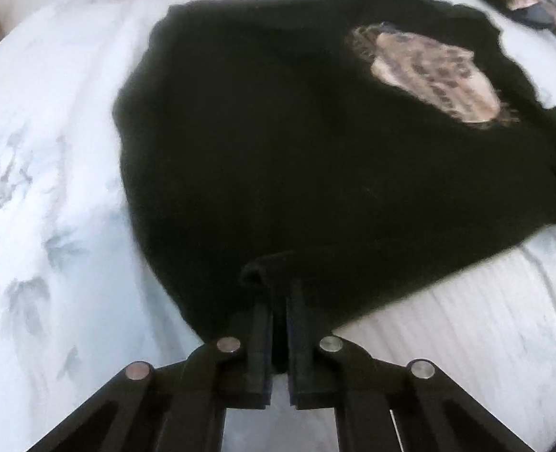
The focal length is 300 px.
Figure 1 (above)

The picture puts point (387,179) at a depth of 18.5 cm.
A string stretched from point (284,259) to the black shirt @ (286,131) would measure 9.0 cm.
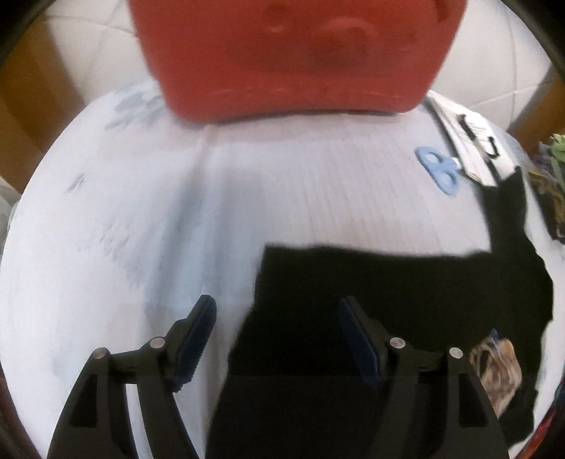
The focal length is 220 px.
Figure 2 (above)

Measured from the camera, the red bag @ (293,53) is 11.7 cm away.
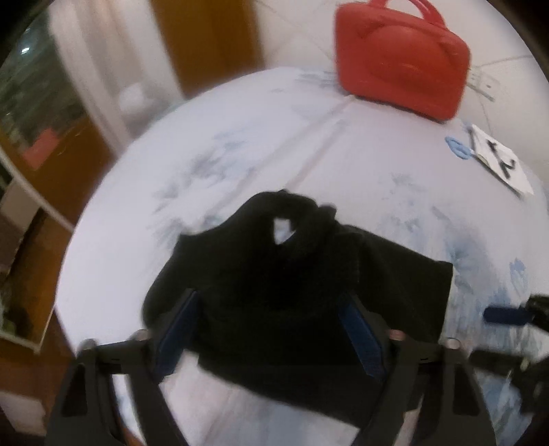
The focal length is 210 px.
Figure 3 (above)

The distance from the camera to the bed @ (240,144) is 32.4 cm.
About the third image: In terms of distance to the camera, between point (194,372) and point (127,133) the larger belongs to point (127,133).
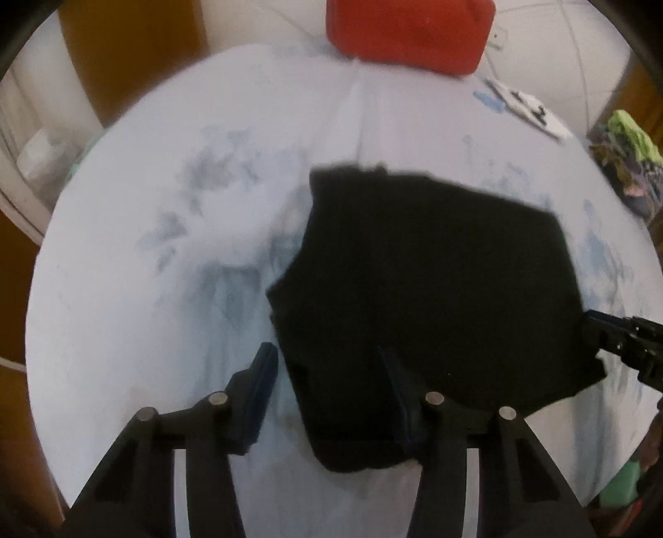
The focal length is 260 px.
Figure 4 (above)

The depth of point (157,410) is 12.8 cm.
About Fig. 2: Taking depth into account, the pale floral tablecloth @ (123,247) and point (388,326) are 22.1 cm apart.
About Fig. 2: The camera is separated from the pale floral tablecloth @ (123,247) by 15.1 cm.
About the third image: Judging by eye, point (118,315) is 20.1 cm from the camera.
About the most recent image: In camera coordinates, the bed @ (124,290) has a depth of 15.9 cm.
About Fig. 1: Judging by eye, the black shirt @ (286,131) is 19.5 cm from the camera.
